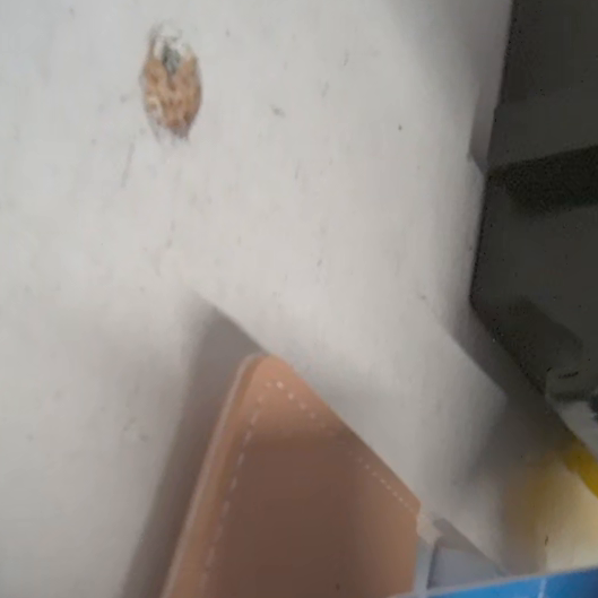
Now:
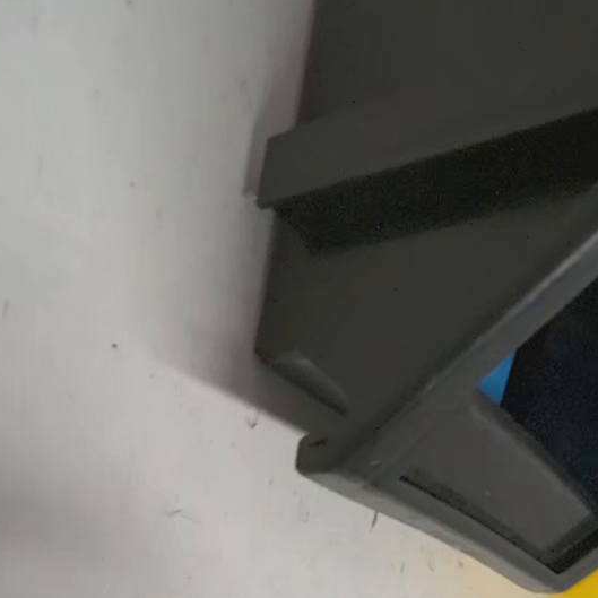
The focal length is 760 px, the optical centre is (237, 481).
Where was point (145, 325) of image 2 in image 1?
[419, 120]
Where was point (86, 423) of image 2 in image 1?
[381, 185]
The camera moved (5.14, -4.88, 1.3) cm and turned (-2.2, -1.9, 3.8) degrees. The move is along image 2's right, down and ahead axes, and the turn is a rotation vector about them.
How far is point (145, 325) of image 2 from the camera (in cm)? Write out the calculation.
Match in image 1: (419, 120)
Lens distortion: small, but non-square pixels can throw off triangulation
Depth ≈ 13.1 cm
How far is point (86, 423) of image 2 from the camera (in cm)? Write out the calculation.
Match in image 1: (381, 185)
Lens distortion: small, but non-square pixels can throw off triangulation
Depth ≈ 12.2 cm
